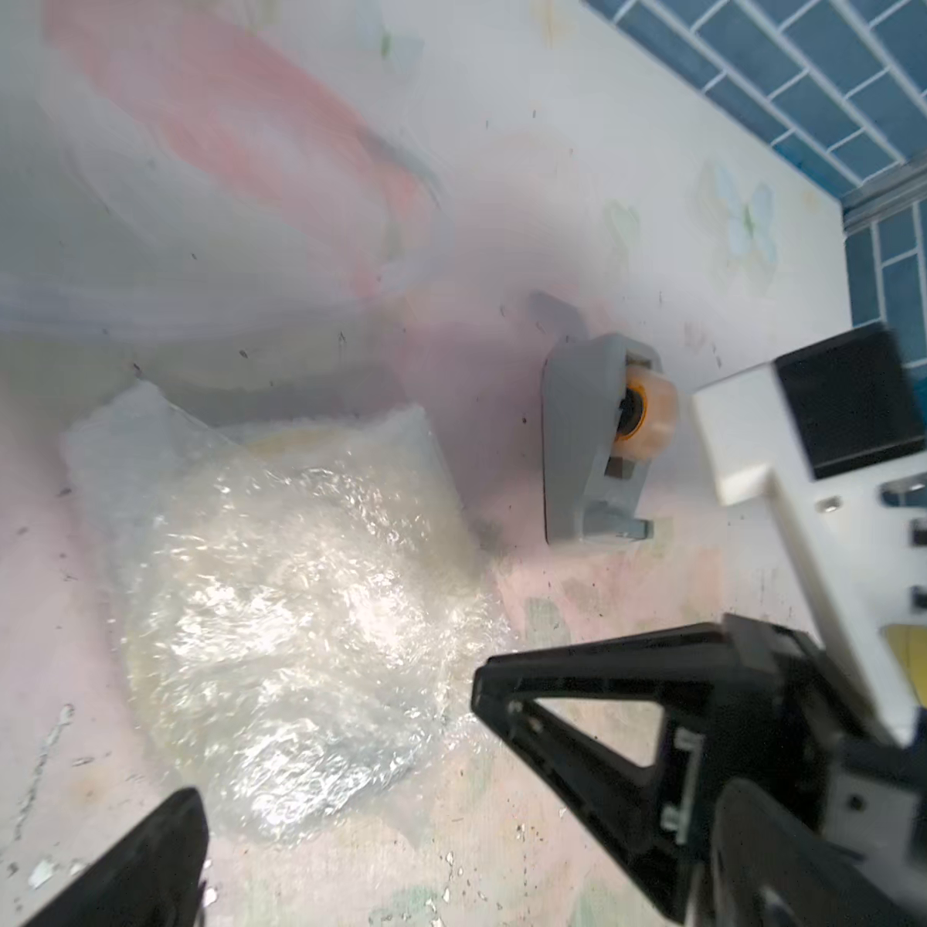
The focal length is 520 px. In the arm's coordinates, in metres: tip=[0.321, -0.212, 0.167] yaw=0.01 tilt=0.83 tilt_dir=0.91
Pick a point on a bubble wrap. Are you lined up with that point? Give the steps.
Bubble wrap: at (307, 606)
Spot straight below the gripper: (275, 657)
Gap right in the picture ≈ 0.013 m
Gap up in the picture ≈ 0.018 m
Picture right, in the arm's axes = (cos(yaw), sin(yaw)) = (cos(0.01), sin(0.01)) = (1.000, 0.010)
Picture up, in the arm's axes = (-sin(yaw), cos(yaw)) = (-0.010, 1.000)
Move = gap right × picture right + gap up × picture up = 0.013 × (1.000, 0.010) + 0.018 × (-0.010, 1.000) = (0.013, 0.018) m
Target = tip + move = (0.321, -0.212) + (0.013, 0.018) = (0.334, -0.194) m
Distance to move = √(0.013² + 0.018²) = 0.022 m
Lined up (within 0.02 m)? 0.022 ≥ 0.02, so no
